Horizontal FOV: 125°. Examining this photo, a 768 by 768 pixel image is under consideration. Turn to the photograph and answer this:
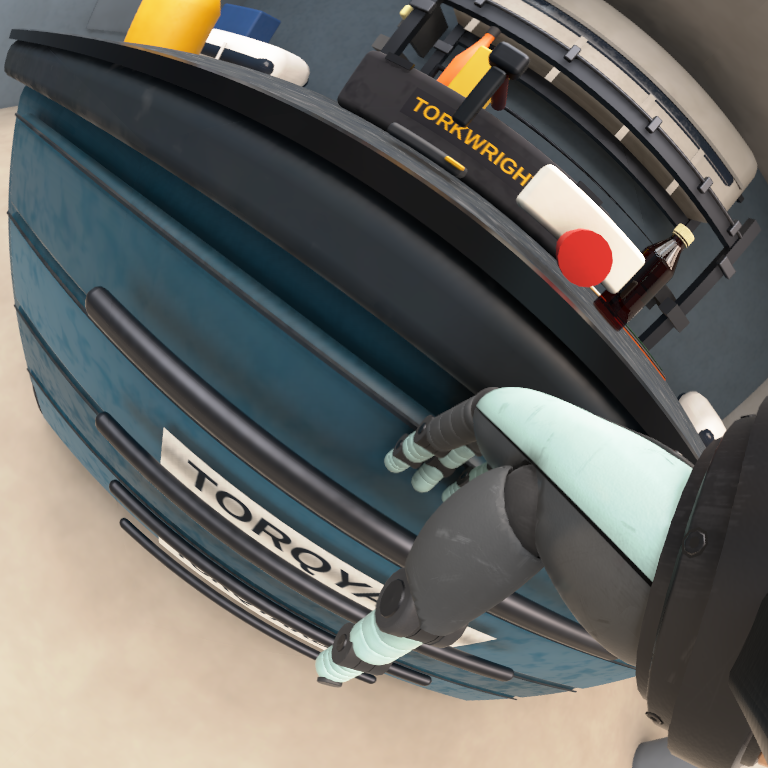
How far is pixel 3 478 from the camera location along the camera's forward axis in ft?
1.52

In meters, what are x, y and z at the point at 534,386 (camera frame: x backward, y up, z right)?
(-0.167, -0.001, 0.076)

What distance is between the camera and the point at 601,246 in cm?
24.8

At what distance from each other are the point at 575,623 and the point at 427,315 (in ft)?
0.91

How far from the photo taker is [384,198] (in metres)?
0.15

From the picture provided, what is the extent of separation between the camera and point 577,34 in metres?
1.44

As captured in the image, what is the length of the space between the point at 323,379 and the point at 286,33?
4898 mm

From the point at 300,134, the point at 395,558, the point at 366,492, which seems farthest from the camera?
the point at 366,492

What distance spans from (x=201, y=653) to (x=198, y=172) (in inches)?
33.87

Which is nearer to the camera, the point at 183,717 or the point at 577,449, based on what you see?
the point at 577,449

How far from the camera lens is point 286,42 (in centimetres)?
264.2

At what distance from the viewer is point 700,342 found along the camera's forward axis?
302.1 cm

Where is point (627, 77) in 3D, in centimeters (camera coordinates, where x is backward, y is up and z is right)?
(-150.4, 237.7, 188.8)

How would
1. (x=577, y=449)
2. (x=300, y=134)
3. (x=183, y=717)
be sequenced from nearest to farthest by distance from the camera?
(x=577, y=449) < (x=300, y=134) < (x=183, y=717)

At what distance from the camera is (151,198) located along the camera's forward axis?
0.21m

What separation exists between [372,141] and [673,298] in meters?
2.97

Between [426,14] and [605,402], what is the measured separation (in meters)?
2.81

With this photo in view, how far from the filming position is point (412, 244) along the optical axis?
0.498 ft

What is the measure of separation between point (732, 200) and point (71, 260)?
152.11 inches

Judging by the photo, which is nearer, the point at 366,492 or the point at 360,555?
the point at 366,492

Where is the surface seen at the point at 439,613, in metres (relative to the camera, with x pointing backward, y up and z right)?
(-0.074, -0.057, 0.014)

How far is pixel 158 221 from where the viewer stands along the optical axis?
0.19 meters

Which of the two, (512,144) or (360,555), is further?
(512,144)
